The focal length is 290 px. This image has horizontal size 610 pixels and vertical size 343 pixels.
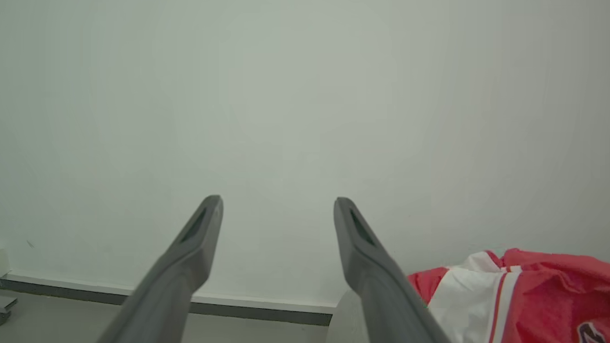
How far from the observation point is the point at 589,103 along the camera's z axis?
606 millimetres

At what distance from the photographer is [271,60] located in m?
0.61

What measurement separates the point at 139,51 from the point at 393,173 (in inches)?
25.05

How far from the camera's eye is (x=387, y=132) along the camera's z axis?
64.1 cm

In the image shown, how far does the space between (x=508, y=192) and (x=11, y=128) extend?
4.067ft

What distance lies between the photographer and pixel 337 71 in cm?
61.2

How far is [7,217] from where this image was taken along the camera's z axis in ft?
2.36

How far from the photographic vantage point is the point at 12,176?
2.260 feet

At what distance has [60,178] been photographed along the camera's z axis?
2.253 feet

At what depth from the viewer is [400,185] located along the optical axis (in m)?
0.67

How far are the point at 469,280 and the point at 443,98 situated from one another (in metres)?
0.45

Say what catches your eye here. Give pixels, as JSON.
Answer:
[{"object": "clothing", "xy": [538, 303]}]

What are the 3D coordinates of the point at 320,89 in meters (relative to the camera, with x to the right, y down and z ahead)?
(0.030, -0.177, 0.622)

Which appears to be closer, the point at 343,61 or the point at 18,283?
the point at 343,61

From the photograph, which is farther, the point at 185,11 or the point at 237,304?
the point at 237,304

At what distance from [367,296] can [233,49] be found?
24.87 inches

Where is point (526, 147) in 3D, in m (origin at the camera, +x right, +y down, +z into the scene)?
(0.477, -0.051, 0.636)
